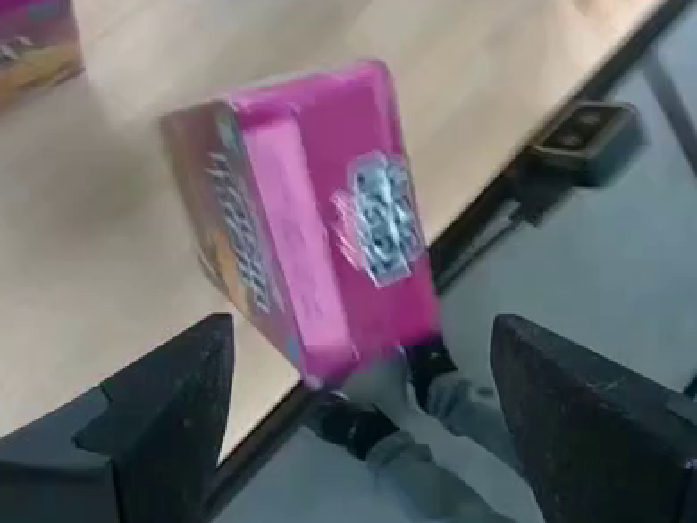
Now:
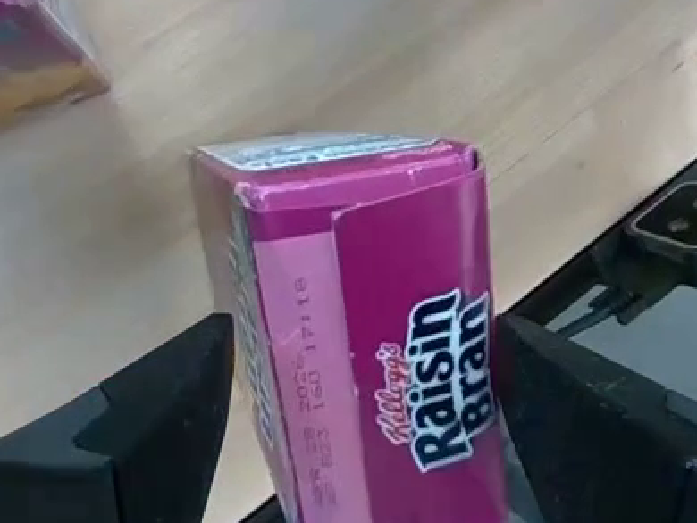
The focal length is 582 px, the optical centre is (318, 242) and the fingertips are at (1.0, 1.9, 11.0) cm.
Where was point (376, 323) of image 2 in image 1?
[331, 180]
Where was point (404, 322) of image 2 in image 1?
[351, 179]
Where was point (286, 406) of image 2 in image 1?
[275, 254]
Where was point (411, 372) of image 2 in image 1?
[360, 213]
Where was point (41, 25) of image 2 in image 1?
[69, 5]
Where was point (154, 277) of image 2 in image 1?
[139, 230]
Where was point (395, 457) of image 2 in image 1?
[358, 278]
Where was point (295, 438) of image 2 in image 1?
[288, 273]
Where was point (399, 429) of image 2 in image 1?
[358, 256]
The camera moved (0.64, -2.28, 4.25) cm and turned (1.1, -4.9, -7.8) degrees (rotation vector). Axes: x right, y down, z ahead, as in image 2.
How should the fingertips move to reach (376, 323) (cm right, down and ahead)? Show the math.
Same point in image 1: (331, 180)
Lens distortion: small
Without the rotation = (331, 180) rotated by (-1.1, 4.9, 7.8) degrees = (388, 197)
Disparity in y = 197 - 323 = -126 px
Pixels from centre = 197 - 242 = -45 px
Depth = (focal length * move down - pixels from centre * move ahead) / disparity = (582 * (-2.28) - (-45) * 4.25) / (-126) = (-1326.96 - (-191.25)) / (-126) = -1135.71 / (-126) = 9.0 cm
Right of the camera = (x - centre x) * depth / focal length = (376 - 318) * 9.0 / 582 = 0.9 cm
Down from the camera = (y - centre y) * depth / focal length = (323 - 242) * 9.0 / 582 = 1.3 cm
Offset = (right, down, depth) - fingertips = (0.9, 1.3, 9.0) - (1.0, 1.9, 11.0) = (-0.1, -0.6, -2.0) cm
Is that point where the fingertips would close? maybe
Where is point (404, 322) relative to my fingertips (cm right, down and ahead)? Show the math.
Same point in image 1: (351, 179)
Lens distortion: small
Without the rotation = (351, 179) rotated by (-1.1, 4.9, 7.8) degrees = (409, 198)
Disparity in y = 198 - 322 = -124 px
Pixels from centre = 198 - 242 = -44 px
Depth = (focal length * move down - pixels from centre * move ahead) / disparity = (582 * (-2.28) - (-44) * 4.25) / (-124) = (-1326.96 - (-187)) / (-124) = -1139.96 / (-124) = 9.2 cm
Right of the camera = (x - centre x) * depth / focal length = (404 - 318) * 9.2 / 582 = 1.4 cm
Down from the camera = (y - centre y) * depth / focal length = (322 - 242) * 9.2 / 582 = 1.3 cm
Offset = (right, down, depth) - fingertips = (1.4, 1.3, 9.2) - (1.0, 1.9, 11.0) = (0.4, -0.6, -1.8) cm
Is that point where the fingertips would close? maybe
